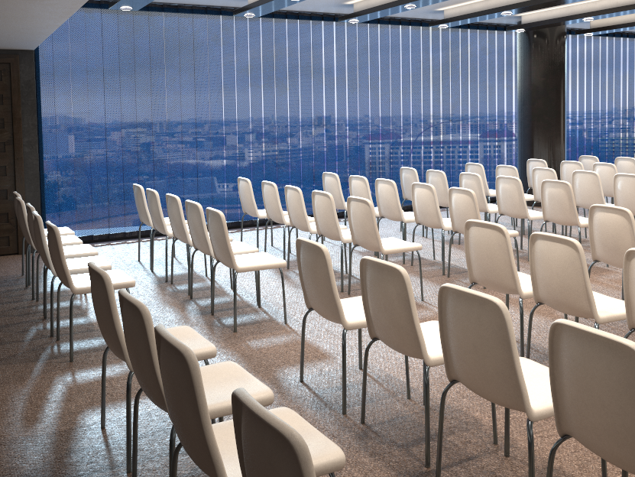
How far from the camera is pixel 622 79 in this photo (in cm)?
1316

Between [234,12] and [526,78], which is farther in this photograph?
[526,78]

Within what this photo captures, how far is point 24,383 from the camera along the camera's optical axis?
4122 mm

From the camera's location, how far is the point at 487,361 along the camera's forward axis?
2611 millimetres

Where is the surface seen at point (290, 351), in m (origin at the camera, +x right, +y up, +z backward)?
(-0.18, -0.75, -4.63)

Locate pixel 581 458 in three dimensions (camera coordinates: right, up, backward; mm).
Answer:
(1193, -982, -3221)

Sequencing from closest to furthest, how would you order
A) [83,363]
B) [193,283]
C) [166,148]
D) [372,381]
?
[372,381] < [83,363] < [193,283] < [166,148]

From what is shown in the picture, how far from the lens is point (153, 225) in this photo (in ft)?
22.7

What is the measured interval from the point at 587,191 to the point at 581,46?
5.87m

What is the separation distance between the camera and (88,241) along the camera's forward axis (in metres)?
8.73

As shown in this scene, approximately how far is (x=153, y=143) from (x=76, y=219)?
139cm

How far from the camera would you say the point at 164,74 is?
8785 millimetres

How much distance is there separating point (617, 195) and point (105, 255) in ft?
19.3

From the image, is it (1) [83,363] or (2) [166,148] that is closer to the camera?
(1) [83,363]

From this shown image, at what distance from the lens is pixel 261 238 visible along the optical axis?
8.91 m

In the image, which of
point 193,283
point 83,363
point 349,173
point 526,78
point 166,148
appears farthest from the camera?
point 526,78

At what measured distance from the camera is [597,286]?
6233mm

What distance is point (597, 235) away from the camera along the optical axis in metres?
5.04

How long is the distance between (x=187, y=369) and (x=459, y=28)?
10.4m

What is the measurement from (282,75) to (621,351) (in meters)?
8.14

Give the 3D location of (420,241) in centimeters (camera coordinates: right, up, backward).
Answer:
(128, -3, -848)

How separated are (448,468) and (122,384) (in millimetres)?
1991

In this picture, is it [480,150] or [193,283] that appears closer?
[193,283]
